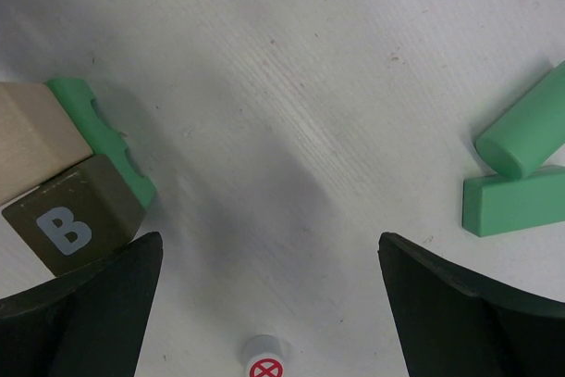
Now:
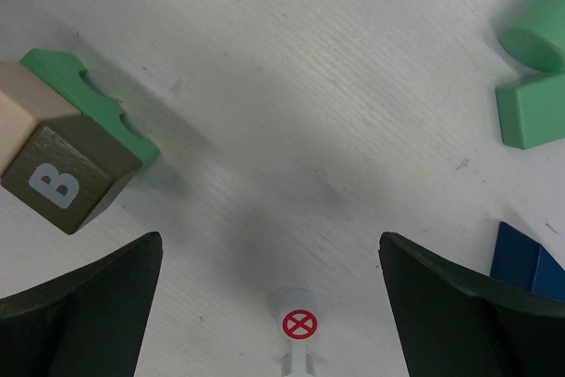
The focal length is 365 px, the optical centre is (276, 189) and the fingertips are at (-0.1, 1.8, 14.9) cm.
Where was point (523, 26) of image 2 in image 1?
[495, 138]
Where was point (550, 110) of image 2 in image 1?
[504, 209]
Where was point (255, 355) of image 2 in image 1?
out of view
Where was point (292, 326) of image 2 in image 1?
[259, 373]
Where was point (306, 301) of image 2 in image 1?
[274, 349]
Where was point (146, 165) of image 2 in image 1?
[146, 209]
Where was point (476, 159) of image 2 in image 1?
[439, 237]
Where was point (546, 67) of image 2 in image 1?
[507, 173]
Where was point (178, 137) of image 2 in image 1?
[177, 179]
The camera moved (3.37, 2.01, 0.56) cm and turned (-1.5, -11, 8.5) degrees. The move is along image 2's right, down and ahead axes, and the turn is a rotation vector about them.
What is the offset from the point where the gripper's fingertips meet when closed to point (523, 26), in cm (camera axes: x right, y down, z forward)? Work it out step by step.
Match in image 1: (495, 138)
Lens distortion: small
With the camera's turn undone = (495, 138) rotated by (1.5, 11, -8.5) degrees = (593, 77)
Parallax in x = 593 - 523 = 70 px
Pixels from centre = 593 - 276 = 317 px
Depth = (focal length * move right - pixels from centre * move ahead) / parallax = (365 * 3.37 - 317 * 0.56) / 70 = (1230.05 - 177.52) / 70 = 1052.53 / 70 = 15.0 cm
Right of the camera: about 10.3 cm
Down from the camera: about -6.8 cm
From the fingertips = (right, down, depth) - fingertips = (10.3, -6.8, 15.0) - (-0.1, 1.8, 14.9) = (10.4, -8.6, 0.1) cm
If I closed now, would that point be between the fingertips? no
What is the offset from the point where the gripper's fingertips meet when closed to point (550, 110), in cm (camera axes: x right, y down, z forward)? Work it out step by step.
Match in image 1: (504, 209)
Lens distortion: small
With the camera's turn undone = (504, 209) rotated by (1.5, 11, -8.5) degrees = (616, 157)
Parallax in x = 616 - 550 = 66 px
Pixels from centre = 616 - 276 = 340 px
Depth = (focal length * move right - pixels from centre * move ahead) / parallax = (365 * 3.37 - 340 * 0.56) / 66 = (1230.05 - 190.4) / 66 = 1039.65 / 66 = 15.8 cm
Right of the camera = (x - centre x) * depth / focal length = (550 - 276) * 15.8 / 365 = 11.9 cm
Down from the camera = (y - centre y) * depth / focal length = (110 - 189) * 15.8 / 365 = -3.4 cm
From the fingertips = (right, down, depth) - fingertips = (11.9, -3.4, 15.8) - (-0.1, 1.8, 14.9) = (12.0, -5.2, 0.9) cm
If I closed now, would that point be between the fingertips? no
